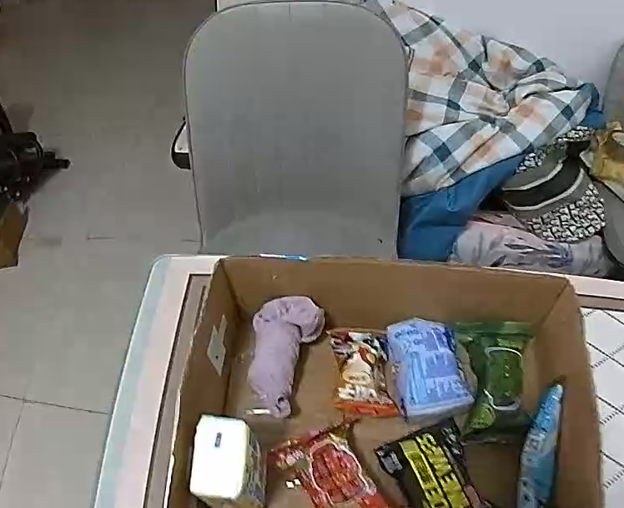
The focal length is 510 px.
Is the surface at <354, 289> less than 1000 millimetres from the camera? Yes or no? Yes.
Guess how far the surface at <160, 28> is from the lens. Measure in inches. Approx. 105.1 inches.
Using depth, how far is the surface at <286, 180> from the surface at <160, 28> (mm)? Approx. 2226 millimetres.
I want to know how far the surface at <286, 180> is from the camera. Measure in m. Approx. 0.971 metres.
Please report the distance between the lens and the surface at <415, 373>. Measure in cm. Approx. 45.4 centimetres.
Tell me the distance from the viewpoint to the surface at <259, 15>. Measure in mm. Approx. 781 millimetres.
